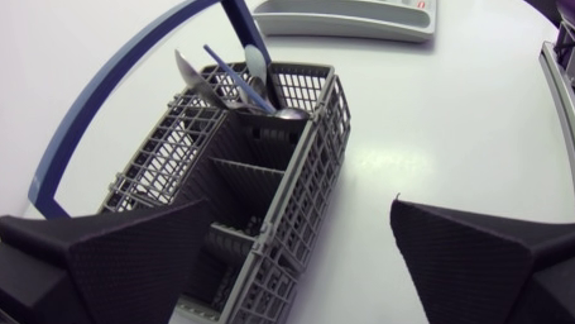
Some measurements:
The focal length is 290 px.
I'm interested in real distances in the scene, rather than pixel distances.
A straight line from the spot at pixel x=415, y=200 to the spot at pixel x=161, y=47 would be 717 mm long.
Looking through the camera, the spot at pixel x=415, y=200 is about 267 mm away.
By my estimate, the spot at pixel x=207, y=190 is 219 mm from the camera.
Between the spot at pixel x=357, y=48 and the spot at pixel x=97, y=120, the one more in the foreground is the spot at pixel x=357, y=48.
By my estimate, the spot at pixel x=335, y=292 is 236 mm from the camera.
